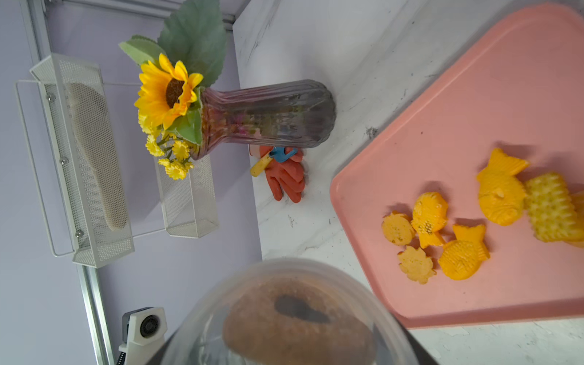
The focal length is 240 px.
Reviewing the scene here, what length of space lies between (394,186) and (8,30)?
715 mm

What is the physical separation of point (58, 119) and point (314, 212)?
20.91 inches

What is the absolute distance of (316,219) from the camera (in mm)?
476

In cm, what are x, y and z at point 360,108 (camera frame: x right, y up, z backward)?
(9.7, 9.9, -35.4)

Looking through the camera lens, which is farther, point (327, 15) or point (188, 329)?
point (327, 15)

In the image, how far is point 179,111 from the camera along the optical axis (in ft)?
0.806

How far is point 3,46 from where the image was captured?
1.436 feet

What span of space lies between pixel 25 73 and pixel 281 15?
0.495 metres

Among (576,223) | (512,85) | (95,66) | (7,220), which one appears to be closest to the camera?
(576,223)

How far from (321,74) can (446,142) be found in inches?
8.72

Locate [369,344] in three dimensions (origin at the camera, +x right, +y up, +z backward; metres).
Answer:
(0.022, -0.043, -0.069)

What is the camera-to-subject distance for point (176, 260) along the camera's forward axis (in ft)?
2.084

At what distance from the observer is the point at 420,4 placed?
0.270 m

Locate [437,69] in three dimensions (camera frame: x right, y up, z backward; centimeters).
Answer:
(15.5, 11.2, -26.6)

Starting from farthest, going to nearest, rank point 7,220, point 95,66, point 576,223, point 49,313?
point 49,313 → point 7,220 → point 95,66 → point 576,223

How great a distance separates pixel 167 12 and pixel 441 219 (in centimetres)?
69.0

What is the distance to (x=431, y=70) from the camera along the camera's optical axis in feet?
0.886

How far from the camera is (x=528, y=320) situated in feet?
0.727

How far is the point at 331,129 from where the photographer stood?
0.398 metres

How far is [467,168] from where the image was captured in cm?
25.4

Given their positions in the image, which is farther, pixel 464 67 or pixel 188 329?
pixel 464 67

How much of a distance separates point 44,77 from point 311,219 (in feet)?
1.802

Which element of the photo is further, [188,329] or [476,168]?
[476,168]
